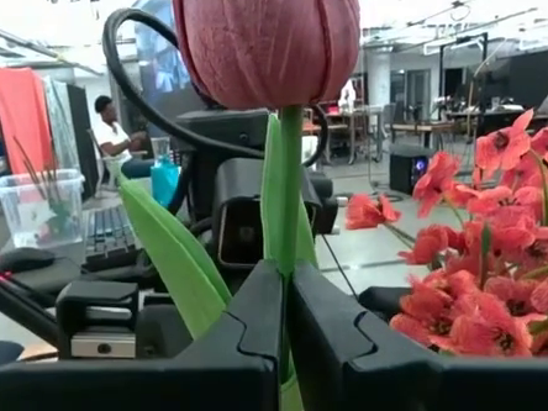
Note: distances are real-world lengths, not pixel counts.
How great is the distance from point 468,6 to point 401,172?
2.118 m

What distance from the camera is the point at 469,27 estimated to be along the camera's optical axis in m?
5.048

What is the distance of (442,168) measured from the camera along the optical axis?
23.4cm

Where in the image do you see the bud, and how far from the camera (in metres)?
(267, 42), 0.082 metres

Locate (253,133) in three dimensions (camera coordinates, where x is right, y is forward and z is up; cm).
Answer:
(-1.2, 23.3, 4.2)

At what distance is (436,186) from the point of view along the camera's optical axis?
0.236m

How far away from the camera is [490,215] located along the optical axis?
21.9cm

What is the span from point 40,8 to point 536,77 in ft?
16.899

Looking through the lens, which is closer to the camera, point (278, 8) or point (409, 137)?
point (278, 8)

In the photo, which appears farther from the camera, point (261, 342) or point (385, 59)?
point (385, 59)

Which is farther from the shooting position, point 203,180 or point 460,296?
point 203,180

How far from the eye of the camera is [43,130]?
142.49 inches

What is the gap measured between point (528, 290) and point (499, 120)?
454.6cm

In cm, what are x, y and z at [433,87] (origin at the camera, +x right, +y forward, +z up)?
(197.5, 509.7, 147.3)

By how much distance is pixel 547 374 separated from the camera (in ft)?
0.117

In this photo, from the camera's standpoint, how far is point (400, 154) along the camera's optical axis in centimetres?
518.5

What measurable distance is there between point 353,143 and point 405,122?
74.4 centimetres

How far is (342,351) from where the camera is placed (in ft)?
0.203
